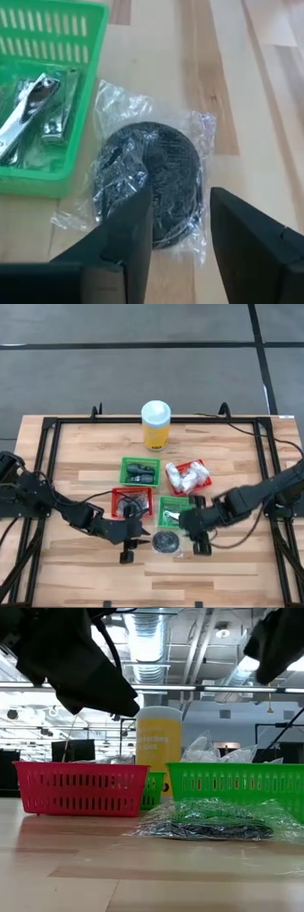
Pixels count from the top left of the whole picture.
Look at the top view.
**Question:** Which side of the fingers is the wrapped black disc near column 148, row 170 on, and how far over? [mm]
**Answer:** It comes to 17 millimetres left.

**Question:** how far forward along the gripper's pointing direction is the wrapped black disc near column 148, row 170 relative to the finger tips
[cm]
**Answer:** 9.7 centimetres along the approach axis.

